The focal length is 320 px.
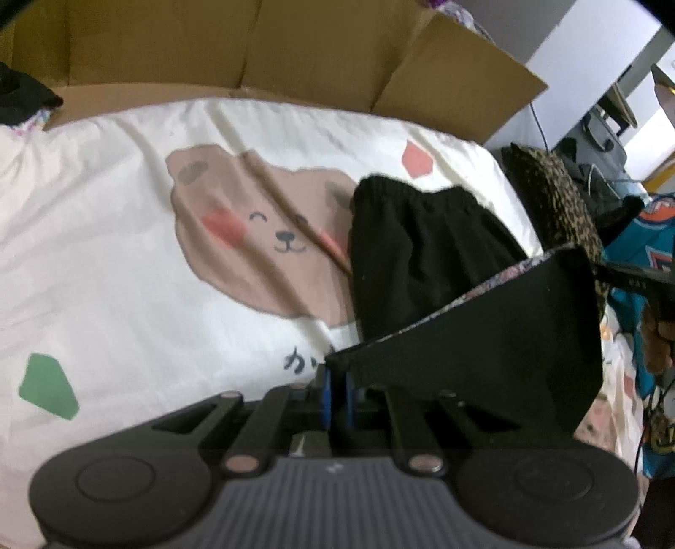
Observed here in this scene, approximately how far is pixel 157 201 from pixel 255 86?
266 millimetres

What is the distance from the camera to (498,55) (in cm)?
28.3

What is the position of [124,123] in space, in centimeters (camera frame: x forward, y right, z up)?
(22.8, -21.8, 17.7)

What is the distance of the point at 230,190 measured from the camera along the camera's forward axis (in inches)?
9.28

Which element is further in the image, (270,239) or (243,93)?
(243,93)

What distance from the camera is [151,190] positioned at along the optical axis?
0.685ft

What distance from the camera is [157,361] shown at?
6.43 inches

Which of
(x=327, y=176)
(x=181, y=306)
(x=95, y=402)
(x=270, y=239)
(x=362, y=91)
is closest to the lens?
(x=95, y=402)

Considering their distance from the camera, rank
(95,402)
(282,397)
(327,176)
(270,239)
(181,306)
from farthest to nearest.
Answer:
(327,176) > (270,239) > (181,306) > (95,402) > (282,397)

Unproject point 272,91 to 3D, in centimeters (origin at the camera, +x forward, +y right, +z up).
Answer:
(36.6, -9.0, 28.9)

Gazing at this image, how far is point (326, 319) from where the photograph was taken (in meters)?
0.219

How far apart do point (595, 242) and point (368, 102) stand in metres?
0.432

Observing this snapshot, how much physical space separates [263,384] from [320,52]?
0.404m

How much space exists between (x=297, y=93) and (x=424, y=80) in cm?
18.4

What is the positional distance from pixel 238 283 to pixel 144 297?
6.7 cm

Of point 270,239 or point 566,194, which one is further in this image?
point 566,194

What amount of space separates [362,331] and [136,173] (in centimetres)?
23.1

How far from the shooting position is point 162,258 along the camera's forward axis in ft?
0.630

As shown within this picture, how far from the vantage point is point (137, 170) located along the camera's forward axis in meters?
0.211

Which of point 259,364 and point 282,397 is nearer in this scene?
point 282,397

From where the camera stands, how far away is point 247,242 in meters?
0.221

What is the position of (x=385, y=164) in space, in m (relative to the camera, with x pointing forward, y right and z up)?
(0.337, 0.058, 0.151)

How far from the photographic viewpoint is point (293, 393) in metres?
0.095
